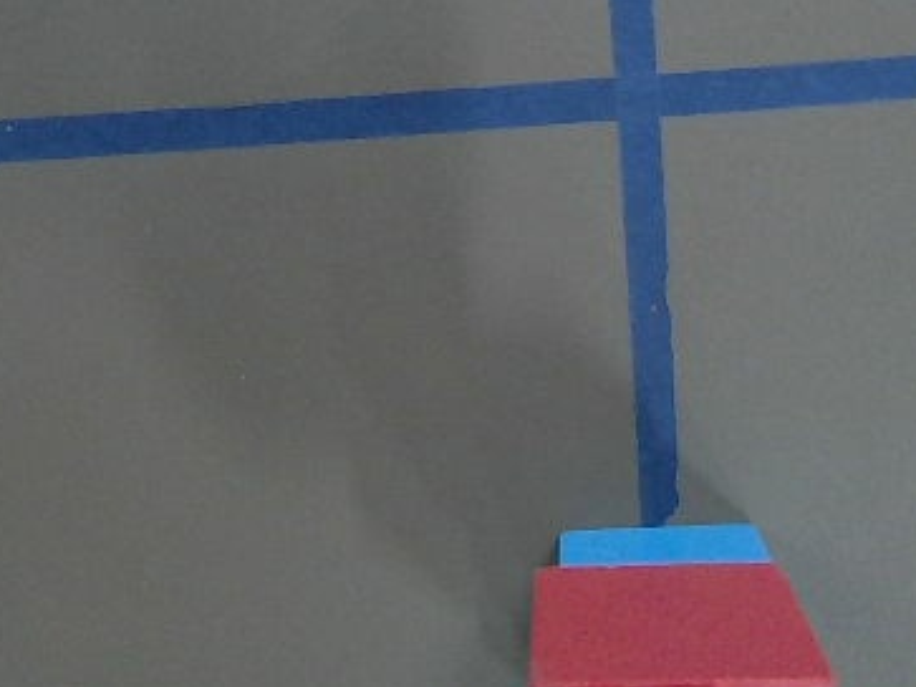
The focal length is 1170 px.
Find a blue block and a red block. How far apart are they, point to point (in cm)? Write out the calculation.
Blue block: at (624, 544), depth ~ 28.1 cm
Red block: at (675, 632), depth ~ 21.4 cm
Offset in the image plane ~ 0.5 cm
Depth offset = 28.1 - 21.4 = 6.7 cm
Total distance = sqrt(offset in the image plane**2 + depth offset**2) = sqrt(0.5**2 + 6.7**2) = 6.7 cm
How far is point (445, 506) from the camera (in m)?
0.29
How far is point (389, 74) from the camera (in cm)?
27.7
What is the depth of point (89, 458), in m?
0.29
